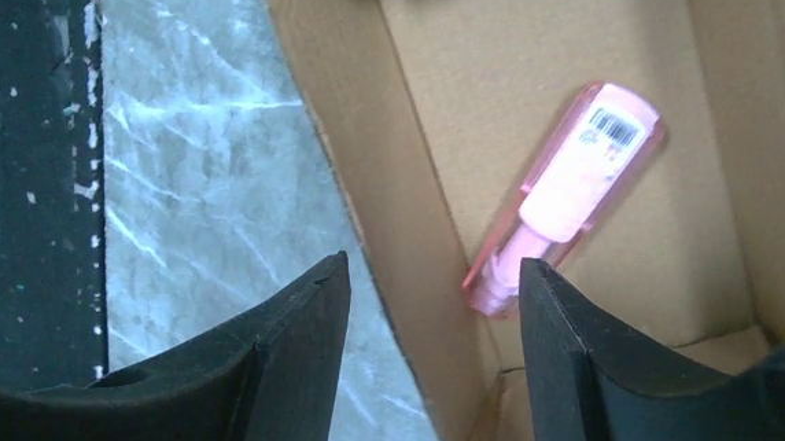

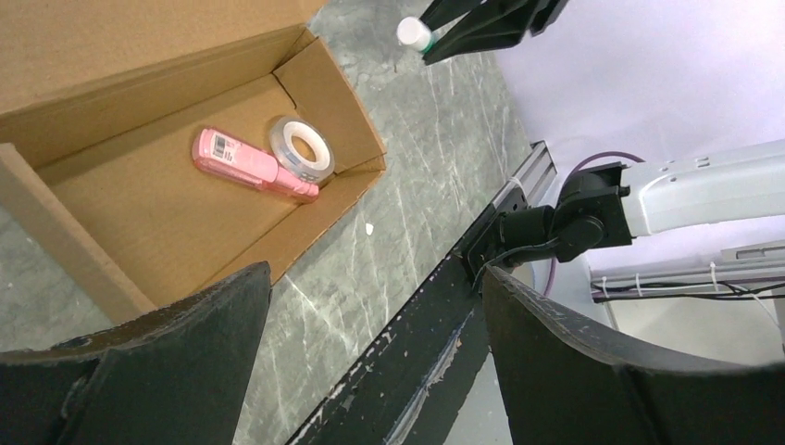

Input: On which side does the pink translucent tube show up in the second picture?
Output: left
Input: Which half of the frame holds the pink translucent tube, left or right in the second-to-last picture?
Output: right
